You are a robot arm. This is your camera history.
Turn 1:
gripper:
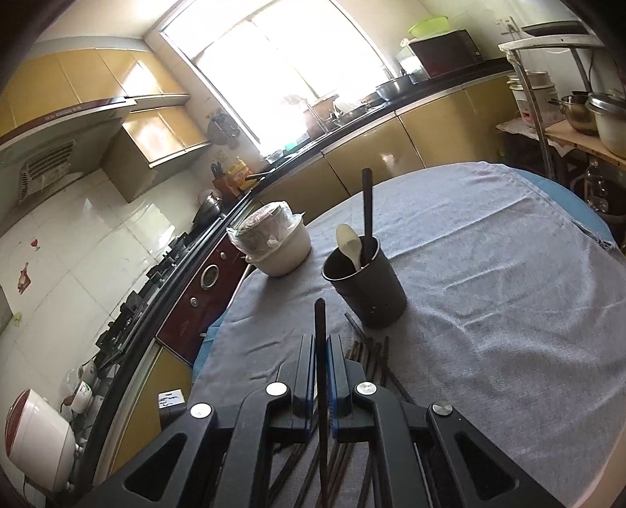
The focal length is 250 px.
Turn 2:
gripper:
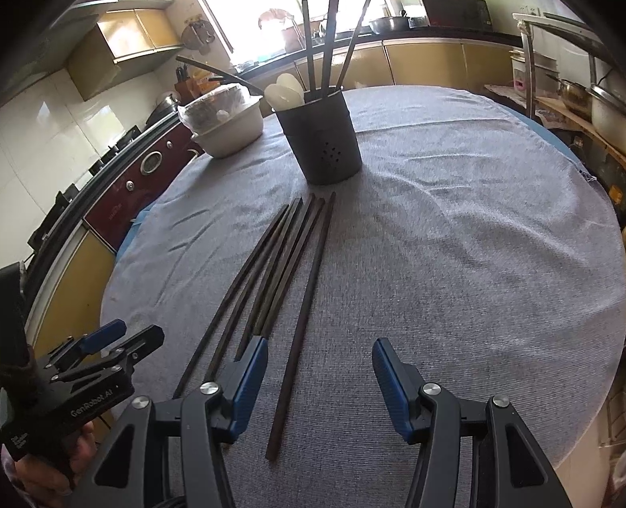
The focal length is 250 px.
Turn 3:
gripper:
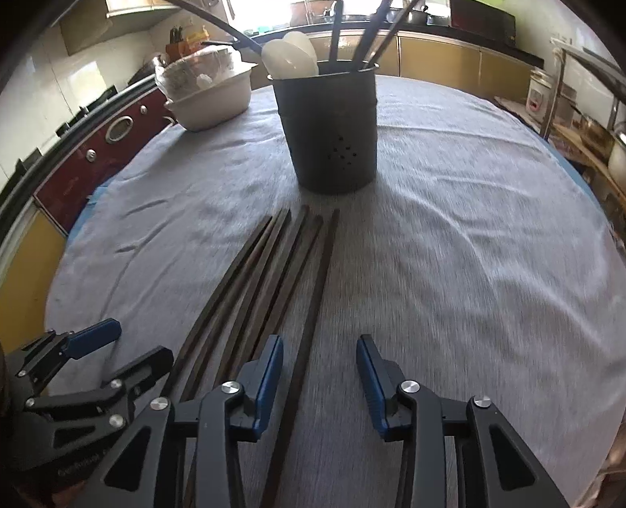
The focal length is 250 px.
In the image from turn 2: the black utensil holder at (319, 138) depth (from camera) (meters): 0.235
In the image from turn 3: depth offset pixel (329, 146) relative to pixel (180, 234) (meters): -0.043
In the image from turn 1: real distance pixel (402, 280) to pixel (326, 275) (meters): 0.131
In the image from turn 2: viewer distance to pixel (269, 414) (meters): 0.136
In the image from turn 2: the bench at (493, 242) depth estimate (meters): 0.158
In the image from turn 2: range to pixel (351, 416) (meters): 0.120
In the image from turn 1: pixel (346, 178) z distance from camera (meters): 1.207
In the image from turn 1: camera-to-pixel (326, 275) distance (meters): 0.304
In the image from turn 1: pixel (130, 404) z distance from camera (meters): 0.347
